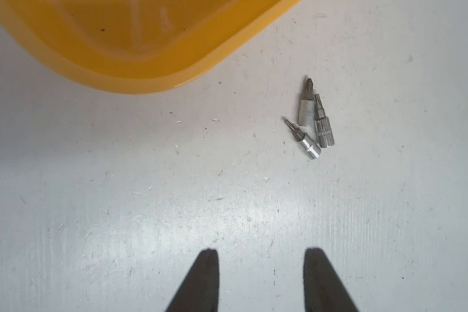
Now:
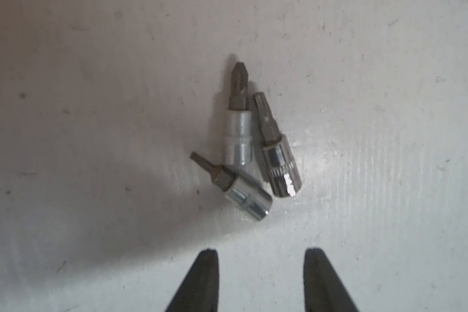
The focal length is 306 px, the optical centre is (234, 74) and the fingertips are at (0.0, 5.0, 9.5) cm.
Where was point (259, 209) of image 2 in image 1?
[313, 154]
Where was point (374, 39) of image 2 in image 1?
[366, 76]
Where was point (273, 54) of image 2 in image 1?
[322, 77]
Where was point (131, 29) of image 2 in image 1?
[265, 58]
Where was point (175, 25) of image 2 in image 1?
[282, 58]
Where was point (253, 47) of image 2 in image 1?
[313, 73]
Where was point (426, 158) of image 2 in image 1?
[391, 142]
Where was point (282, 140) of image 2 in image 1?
[325, 118]
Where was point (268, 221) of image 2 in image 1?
[315, 163]
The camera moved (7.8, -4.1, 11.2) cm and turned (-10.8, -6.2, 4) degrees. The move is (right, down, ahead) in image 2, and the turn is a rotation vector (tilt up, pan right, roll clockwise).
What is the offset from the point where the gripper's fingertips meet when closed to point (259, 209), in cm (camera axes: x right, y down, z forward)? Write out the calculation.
In image 1: (313, 154)
Lens distortion: small
With the camera's turn undone = (313, 154) rotated by (10.8, 6.2, -4) degrees = (350, 89)
Shift in y = 89 - 209 = -120 px
Pixels from centre = 89 - 74 = 15 px
Depth = (focal length · move down - pixels from centre · move ahead) / shift = (306 · (-4.1) - 15 · 11.2) / (-120) = (-1254.6 - 168) / (-120) = -1422.6 / (-120) = 11.9 cm
Right of the camera ≈ 1.0 cm
Down from the camera ≈ 4.9 cm
Offset = (right, down, depth) - fingertips = (1.0, 4.9, 11.9) - (0.0, 5.0, 9.5) = (1.0, -0.1, 2.4) cm
Between the fingers? no
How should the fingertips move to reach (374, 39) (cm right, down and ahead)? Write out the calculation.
In image 1: (366, 76)
Lens distortion: small
With the camera's turn undone = (366, 76) rotated by (10.8, 6.2, -4) degrees = (408, 5)
Shift in x = 408 - 374 = 34 px
Pixels from centre = 408 - 234 = 174 px
Depth = (focal length · move right - pixels from centre · move ahead) / shift = (306 · 7.8 - 174 · 11.2) / 34 = (2386.8 - 1948.8) / 34 = 438 / 34 = 12.9 cm
Right of the camera = (x - centre x) · depth / focal length = (374 - 234) · 12.9 / 306 = 5.9 cm
Down from the camera = (y - centre y) · depth / focal length = (39 - 74) · 12.9 / 306 = -1.5 cm
Offset = (right, down, depth) - fingertips = (5.9, -1.5, 12.9) - (0.0, 5.0, 9.5) = (5.9, -6.5, 3.4) cm
Between the fingers? no
